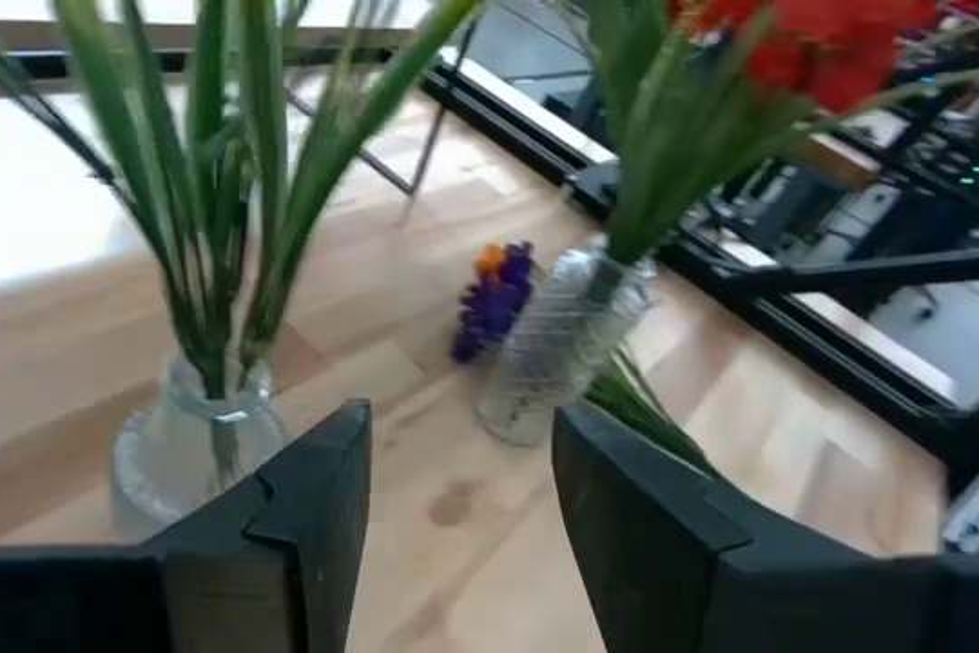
[INFO] the vase @ column 193, row 432 forward separation from the gripper tips along the tool axis: 2 inches.
